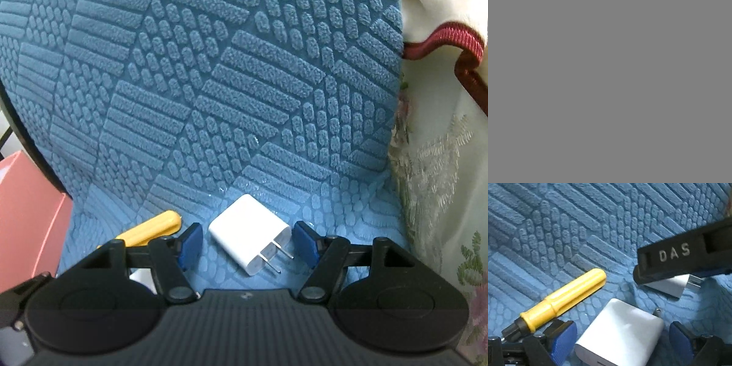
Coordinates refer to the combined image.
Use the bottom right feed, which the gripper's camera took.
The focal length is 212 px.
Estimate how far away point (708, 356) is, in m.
0.080
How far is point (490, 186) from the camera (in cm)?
15.2
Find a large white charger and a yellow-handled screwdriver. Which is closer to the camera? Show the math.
Large white charger: at (615, 353), depth: about 14.3 cm
Yellow-handled screwdriver: at (565, 301), depth: about 19.3 cm
Depths: 14.3 < 19.3
Closer to the camera: large white charger
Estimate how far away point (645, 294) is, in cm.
22.4
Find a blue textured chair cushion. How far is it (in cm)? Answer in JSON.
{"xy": [582, 198], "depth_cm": 19.4}
